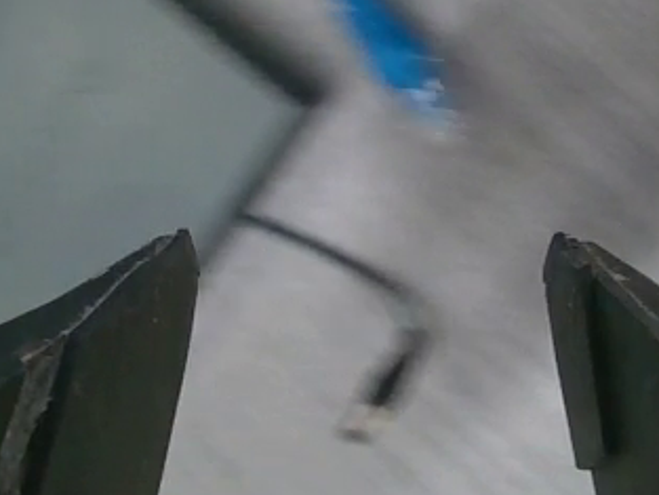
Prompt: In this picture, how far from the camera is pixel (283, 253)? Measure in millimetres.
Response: 243 millimetres

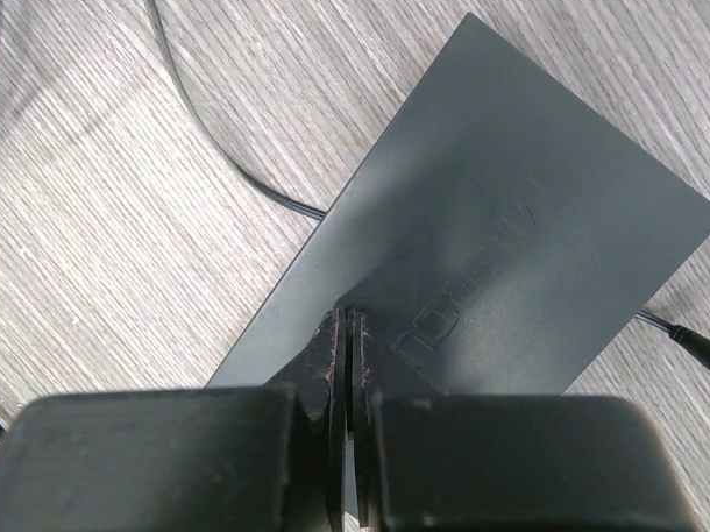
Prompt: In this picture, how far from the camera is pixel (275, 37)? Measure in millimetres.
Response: 161 millimetres

